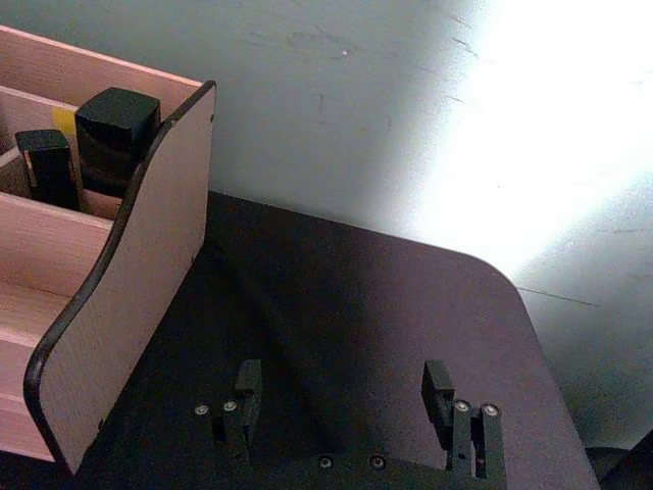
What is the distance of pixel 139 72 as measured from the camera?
25.0 centimetres

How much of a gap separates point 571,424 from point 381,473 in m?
0.263

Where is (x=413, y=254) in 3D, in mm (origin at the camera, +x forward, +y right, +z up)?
(399, 89, -9)

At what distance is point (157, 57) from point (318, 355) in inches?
10.87

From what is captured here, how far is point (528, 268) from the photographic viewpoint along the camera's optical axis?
45.6 cm

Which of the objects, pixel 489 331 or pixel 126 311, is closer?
pixel 126 311

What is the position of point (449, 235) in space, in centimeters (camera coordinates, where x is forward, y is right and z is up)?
(43.2, 13.5, 1.1)

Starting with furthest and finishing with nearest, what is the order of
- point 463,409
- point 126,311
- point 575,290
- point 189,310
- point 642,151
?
point 575,290 > point 642,151 > point 189,310 > point 126,311 > point 463,409

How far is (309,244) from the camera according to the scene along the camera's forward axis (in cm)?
36.9

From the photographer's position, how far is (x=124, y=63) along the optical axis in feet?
0.818

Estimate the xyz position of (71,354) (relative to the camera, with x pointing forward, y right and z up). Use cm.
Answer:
(16.0, -10.1, -4.4)

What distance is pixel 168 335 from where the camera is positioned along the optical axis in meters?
0.266

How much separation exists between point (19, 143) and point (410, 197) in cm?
31.7

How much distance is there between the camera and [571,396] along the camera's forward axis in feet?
2.042

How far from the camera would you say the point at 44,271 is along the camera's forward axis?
8.19 inches

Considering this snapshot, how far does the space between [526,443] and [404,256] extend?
183 mm

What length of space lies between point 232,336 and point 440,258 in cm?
22.6

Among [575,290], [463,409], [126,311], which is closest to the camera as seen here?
[463,409]

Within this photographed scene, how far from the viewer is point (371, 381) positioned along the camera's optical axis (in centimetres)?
27.9

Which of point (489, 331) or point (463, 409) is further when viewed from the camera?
point (489, 331)

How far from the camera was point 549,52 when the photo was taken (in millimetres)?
311

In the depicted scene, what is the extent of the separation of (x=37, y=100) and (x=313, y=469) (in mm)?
231
